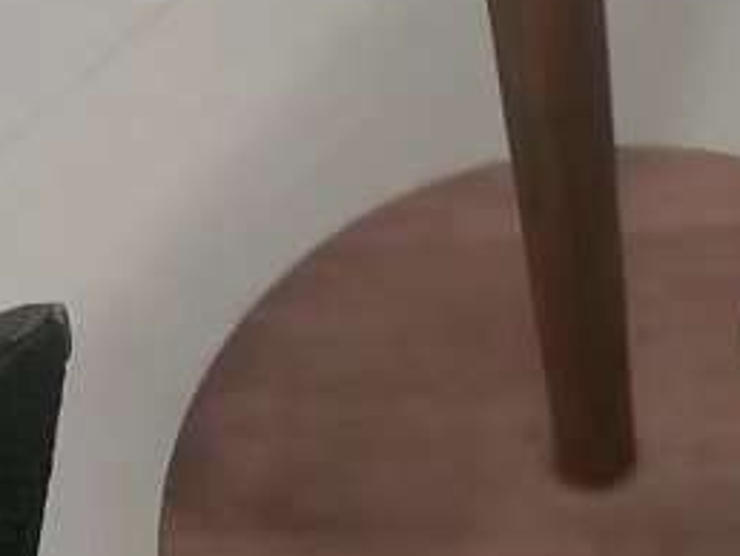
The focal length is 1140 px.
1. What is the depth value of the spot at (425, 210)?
~217 millimetres
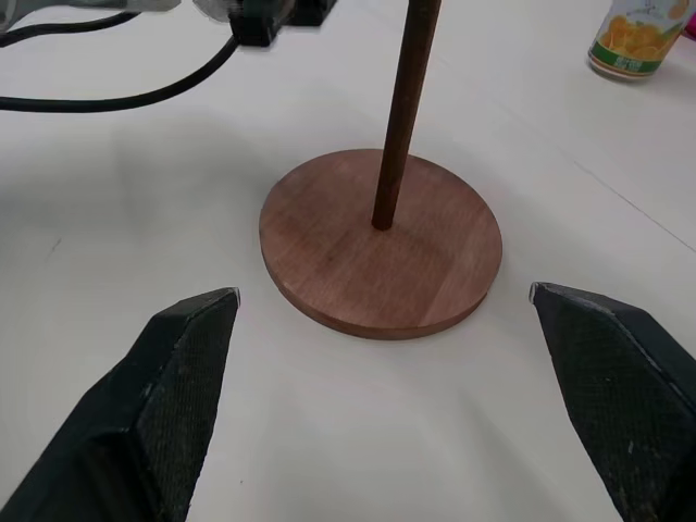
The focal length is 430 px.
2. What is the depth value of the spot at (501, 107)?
~364 millimetres
